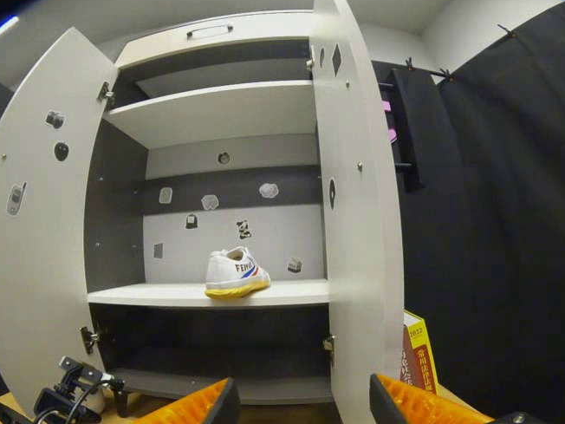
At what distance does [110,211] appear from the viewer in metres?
0.561

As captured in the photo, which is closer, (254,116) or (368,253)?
(368,253)

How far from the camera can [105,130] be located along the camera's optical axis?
0.525 m

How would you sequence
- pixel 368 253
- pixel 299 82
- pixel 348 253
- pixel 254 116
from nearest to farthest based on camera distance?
pixel 368 253 < pixel 348 253 < pixel 299 82 < pixel 254 116

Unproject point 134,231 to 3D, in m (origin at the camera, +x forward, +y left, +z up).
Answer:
(0.670, 0.399, -0.048)

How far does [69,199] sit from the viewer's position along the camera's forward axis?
0.401m

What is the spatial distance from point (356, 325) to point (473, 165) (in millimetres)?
948

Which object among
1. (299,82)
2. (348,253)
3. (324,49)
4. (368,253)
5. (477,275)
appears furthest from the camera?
(477,275)

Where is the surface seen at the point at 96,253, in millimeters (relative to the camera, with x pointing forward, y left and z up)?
(487, 398, -83)

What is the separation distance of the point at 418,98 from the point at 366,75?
101.7 cm

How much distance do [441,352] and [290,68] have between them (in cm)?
113.1

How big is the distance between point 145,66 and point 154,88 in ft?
0.431

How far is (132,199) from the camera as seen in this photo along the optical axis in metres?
0.666

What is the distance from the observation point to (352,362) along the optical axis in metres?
0.243

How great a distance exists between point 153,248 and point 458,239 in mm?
986

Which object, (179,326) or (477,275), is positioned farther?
(477,275)

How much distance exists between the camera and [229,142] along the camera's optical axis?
0.768 m

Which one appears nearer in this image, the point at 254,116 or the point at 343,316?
the point at 343,316

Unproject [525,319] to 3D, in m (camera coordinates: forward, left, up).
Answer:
(0.560, -0.781, -0.352)

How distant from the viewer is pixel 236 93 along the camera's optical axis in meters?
0.525

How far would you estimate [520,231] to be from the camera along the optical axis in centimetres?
64.3

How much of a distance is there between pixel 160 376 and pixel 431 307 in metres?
0.837

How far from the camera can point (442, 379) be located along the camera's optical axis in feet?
2.322
